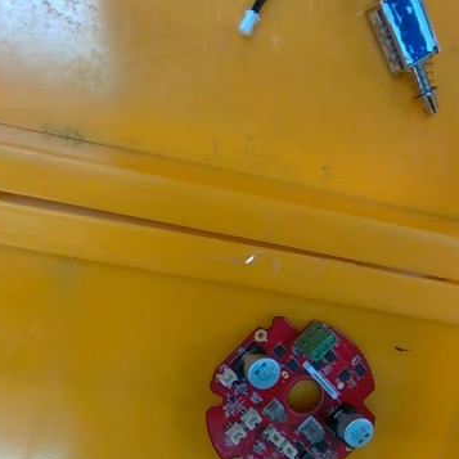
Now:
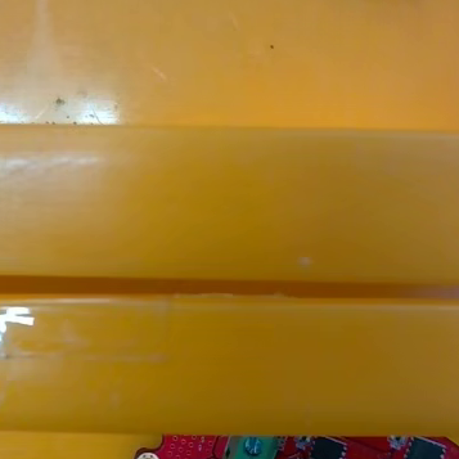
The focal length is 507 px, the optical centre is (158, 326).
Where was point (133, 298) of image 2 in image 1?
[314, 258]
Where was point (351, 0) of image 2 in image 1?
[396, 116]
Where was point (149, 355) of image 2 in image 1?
[314, 275]
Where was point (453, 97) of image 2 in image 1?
[429, 171]
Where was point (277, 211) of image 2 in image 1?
[360, 241]
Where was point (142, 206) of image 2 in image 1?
[324, 233]
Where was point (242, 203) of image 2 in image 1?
[352, 237]
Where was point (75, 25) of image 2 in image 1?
[266, 101]
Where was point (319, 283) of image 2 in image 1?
[366, 263]
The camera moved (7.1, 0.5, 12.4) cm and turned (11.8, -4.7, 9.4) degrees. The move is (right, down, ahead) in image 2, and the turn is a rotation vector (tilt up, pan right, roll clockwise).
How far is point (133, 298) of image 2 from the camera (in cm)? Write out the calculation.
In image 1: (314, 258)
Lens distortion: small
With the camera's turn undone = (314, 258) rotated by (-11.8, 4.7, -9.4) degrees = (354, 334)
Shift in x = 354 − 133 = 221 px
Pixels from centre = 354 − 158 = 196 px
Depth = (focal length × move right − pixels from centre × move ahead) / shift = (507 × 7.1 − 196 × 12.4) / 221 = (3599.7 − 2430.4) / 221 = 1169.3 / 221 = 5.3 cm
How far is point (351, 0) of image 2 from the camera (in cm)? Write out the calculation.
In image 1: (396, 116)
Lens distortion: too large to triangulate
Depth by eye ≈ 10.8 cm
